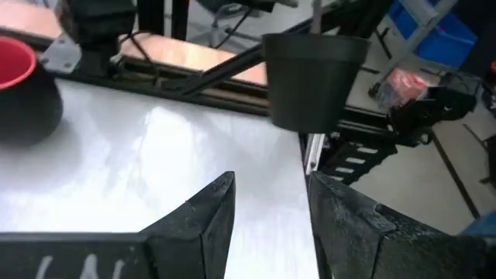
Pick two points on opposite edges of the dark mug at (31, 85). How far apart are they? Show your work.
Physical size ≈ 11.2 cm
Endpoints: (31, 49), (31, 144)
Apparent size = 144 - 49 = 95 px
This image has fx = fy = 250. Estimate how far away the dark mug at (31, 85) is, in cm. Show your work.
Depth = focal length · physical size / apparent size = 250 · 11.2 / 95 = 29.5 cm
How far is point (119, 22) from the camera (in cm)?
34.7
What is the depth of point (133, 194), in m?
0.323
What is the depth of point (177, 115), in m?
0.421
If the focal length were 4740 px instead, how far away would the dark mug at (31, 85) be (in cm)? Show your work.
Depth = focal length · physical size / apparent size = 4740 · 11.2 / 95 = 558.8 cm
